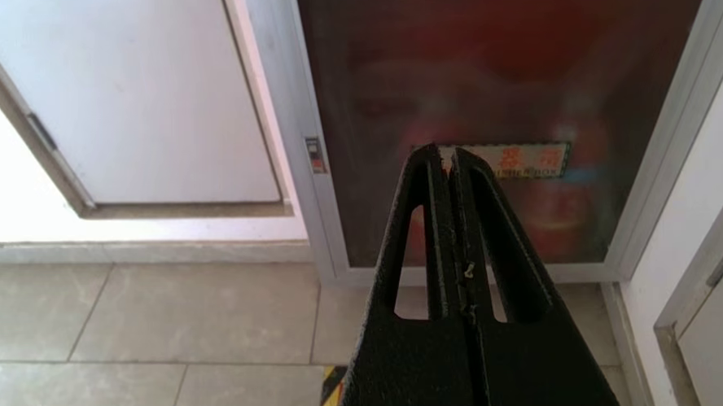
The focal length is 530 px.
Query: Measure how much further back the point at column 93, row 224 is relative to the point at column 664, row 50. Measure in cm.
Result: about 70.8 cm
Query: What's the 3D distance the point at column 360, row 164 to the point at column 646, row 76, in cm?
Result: about 48.9 cm
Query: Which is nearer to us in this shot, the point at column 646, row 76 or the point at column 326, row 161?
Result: the point at column 646, row 76
